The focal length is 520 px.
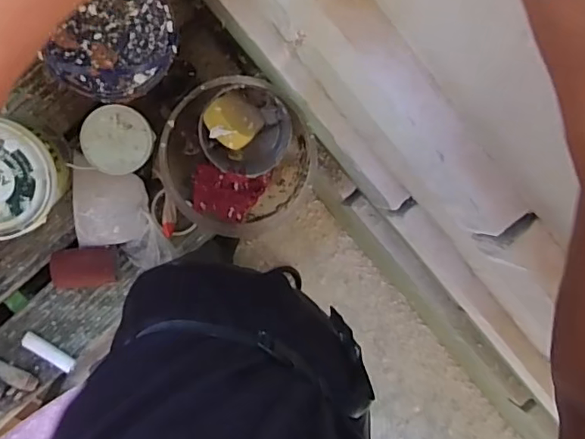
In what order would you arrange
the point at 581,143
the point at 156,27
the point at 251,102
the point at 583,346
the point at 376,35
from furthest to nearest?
the point at 251,102 → the point at 156,27 → the point at 376,35 → the point at 583,346 → the point at 581,143

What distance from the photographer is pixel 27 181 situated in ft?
2.41

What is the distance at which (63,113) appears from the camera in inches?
35.38

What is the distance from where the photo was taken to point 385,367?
162.1 centimetres

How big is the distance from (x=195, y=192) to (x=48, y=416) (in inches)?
23.03

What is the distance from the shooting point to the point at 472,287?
783mm

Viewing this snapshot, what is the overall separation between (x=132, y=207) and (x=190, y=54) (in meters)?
0.30

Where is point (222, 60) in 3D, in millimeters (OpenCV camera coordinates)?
(-127, -286, 935)

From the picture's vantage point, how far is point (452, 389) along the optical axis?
5.456 ft

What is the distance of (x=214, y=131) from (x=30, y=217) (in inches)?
11.68

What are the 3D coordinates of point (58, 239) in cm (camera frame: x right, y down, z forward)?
(-42.9, 3.7, 94.1)

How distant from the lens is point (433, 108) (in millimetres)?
474

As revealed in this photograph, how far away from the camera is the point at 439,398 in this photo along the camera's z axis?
65.40 inches

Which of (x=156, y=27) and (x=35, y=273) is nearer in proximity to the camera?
(x=156, y=27)

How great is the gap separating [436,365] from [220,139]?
3.877ft

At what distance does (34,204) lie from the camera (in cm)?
74.6

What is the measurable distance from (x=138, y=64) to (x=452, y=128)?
35.1cm

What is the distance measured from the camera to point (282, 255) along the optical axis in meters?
1.53

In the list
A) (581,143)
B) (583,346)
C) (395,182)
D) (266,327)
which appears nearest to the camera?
(581,143)

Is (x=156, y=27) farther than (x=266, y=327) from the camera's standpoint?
Yes

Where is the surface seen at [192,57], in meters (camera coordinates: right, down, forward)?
(-0.180, -0.292, 0.934)

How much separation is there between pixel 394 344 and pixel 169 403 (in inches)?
54.25

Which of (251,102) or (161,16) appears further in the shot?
(251,102)
